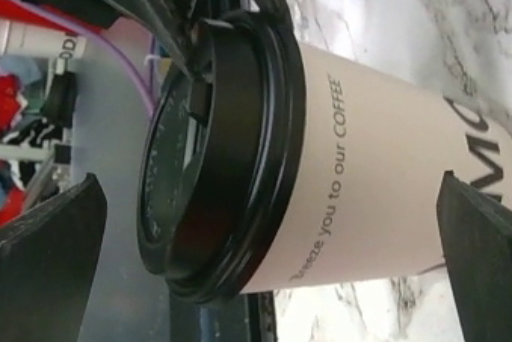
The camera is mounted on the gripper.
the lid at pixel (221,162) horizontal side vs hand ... left
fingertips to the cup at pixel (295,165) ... 10 millimeters
